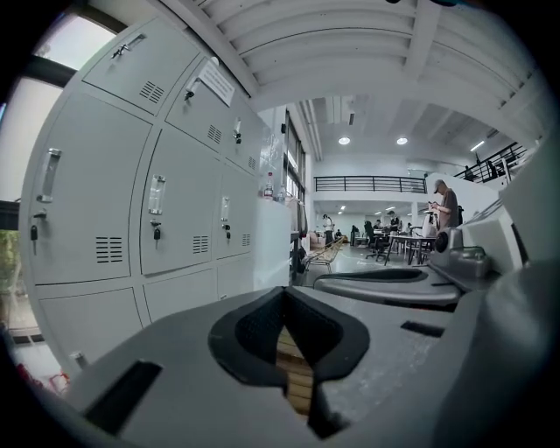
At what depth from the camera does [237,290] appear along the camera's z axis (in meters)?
0.632

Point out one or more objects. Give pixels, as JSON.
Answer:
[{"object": "wooden platform", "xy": [294, 359]}]

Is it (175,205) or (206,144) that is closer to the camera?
(175,205)

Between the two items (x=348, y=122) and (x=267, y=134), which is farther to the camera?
(x=348, y=122)

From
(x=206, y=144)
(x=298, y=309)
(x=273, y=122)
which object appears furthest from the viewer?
(x=273, y=122)

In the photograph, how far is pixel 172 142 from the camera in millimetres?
304

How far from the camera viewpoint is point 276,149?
112.0 centimetres

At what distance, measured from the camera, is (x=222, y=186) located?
21.01 inches

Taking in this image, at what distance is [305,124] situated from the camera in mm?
4199

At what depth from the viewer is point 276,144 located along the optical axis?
3.675 feet

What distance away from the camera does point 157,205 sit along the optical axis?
0.954ft

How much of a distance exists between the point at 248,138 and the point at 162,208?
0.599 m

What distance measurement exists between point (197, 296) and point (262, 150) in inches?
37.25

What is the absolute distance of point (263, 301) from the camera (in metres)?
0.081

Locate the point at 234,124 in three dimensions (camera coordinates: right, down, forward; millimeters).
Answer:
(-235, -494, 553)

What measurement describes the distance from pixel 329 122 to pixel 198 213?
19.269 ft

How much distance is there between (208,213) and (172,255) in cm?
20.1

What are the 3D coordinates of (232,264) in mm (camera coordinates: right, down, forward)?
(-235, 202, 603)
